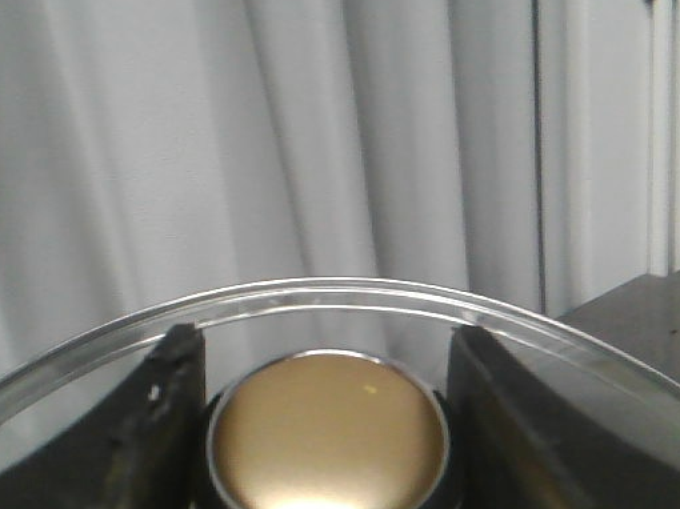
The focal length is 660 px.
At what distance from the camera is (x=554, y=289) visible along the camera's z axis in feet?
2.646

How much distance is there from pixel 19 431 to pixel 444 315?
135 mm

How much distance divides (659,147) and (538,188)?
0.632ft

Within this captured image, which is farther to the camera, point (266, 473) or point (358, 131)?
point (358, 131)

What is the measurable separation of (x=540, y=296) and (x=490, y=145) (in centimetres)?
20.8

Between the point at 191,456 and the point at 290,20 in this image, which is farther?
the point at 290,20

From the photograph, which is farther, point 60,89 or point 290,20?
point 290,20

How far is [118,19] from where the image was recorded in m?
0.445

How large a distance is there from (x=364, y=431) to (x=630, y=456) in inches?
1.42

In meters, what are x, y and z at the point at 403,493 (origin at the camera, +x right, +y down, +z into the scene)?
(0.008, 0.031, 0.089)

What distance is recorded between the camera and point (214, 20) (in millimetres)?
470

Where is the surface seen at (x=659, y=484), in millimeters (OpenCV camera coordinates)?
(33, 23, 70)

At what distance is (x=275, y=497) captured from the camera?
0.088m

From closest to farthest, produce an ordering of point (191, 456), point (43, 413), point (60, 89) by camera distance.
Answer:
1. point (191, 456)
2. point (43, 413)
3. point (60, 89)

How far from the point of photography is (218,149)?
0.490 m

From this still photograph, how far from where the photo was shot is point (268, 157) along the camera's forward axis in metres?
0.520

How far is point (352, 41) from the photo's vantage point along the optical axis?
22.99 inches

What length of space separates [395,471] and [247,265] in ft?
1.473

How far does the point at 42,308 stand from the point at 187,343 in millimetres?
416

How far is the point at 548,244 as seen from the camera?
78.2cm

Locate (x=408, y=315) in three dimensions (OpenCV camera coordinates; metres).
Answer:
(0.023, 0.020, 0.223)

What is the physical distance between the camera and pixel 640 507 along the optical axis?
63 mm

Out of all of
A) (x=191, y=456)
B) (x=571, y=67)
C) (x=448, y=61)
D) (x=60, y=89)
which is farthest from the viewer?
(x=571, y=67)
